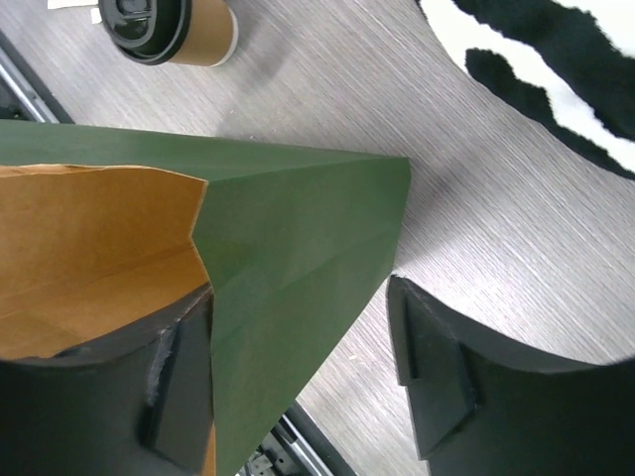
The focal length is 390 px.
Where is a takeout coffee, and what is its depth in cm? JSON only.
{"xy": [186, 32], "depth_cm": 30.7}
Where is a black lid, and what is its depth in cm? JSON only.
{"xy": [146, 29], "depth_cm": 30.0}
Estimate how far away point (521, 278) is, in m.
0.328
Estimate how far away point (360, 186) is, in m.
0.224
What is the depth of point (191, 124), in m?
0.425
